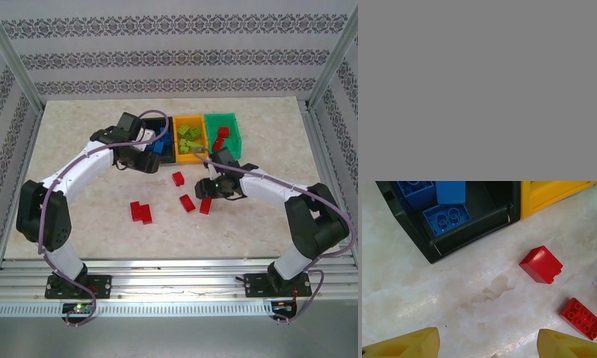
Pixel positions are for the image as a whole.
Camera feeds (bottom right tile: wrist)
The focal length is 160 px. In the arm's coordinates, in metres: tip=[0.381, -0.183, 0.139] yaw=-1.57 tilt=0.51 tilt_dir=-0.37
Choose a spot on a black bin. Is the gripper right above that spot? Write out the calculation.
Black bin: pixel (474, 231)
Where the gripper would land: (470, 305)
Offset right in the picture ≈ 0.000 m
Offset up in the picture ≈ 0.089 m
Picture right, in the arm's axes = (cos(yaw), sin(yaw)) = (cos(-1.57), sin(-1.57)) = (0.001, -1.000)
Picture up, in the arm's axes = (-sin(yaw), cos(yaw)) = (1.000, 0.001)
Move = offset right * picture right + offset up * picture up = 0.000 * (0.001, -1.000) + 0.089 * (1.000, 0.001) = (0.089, 0.000) m
Goal = tip + move = (0.381, -0.183) + (0.089, 0.000) = (0.470, -0.183) m
Length of the move = sqrt(0.089^2 + 0.000^2) = 0.089 m
Lined up (within 0.02 m)? 0.089 >= 0.02, so no
